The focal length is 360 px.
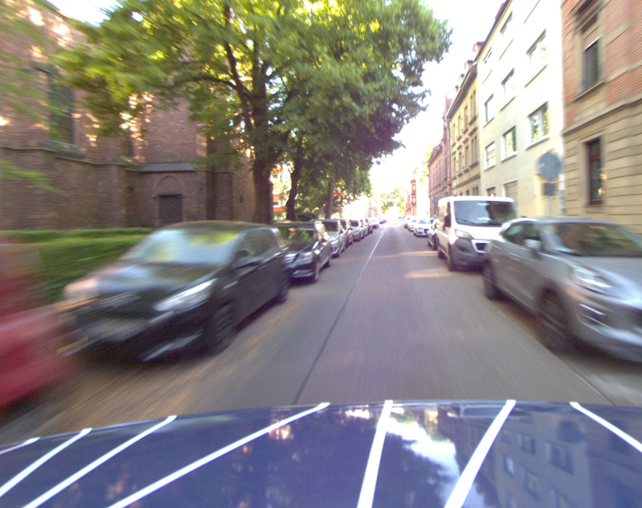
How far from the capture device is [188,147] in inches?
1150

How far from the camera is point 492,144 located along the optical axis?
64.7ft

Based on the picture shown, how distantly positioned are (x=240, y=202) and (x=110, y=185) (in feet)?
34.2

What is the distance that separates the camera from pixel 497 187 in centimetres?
1885

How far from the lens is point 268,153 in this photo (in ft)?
58.1

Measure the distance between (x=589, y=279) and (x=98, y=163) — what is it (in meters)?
27.9

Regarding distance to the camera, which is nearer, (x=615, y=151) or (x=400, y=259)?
(x=615, y=151)

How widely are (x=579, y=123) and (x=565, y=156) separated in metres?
1.36

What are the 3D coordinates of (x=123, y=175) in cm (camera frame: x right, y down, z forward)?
(-1213, -516, 2562)

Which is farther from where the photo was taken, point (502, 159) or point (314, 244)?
point (502, 159)

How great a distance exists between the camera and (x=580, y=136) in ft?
31.9

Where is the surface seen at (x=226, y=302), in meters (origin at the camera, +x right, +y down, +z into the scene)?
(-1.07, 0.56, 4.79)

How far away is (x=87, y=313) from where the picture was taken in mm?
4169

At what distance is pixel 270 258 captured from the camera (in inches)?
253

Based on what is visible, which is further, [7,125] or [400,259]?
[7,125]

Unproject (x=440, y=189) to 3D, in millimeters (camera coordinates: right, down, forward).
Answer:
(15470, -8188, 43294)

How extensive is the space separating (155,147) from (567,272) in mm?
31108

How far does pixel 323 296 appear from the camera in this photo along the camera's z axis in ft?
26.2

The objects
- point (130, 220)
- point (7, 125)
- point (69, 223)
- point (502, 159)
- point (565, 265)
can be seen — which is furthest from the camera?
point (130, 220)

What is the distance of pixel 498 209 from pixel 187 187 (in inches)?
915

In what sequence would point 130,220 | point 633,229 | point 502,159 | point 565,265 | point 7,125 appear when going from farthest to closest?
point 130,220 → point 7,125 → point 502,159 → point 633,229 → point 565,265

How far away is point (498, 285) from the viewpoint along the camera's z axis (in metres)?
5.58

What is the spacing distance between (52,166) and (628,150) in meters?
24.9
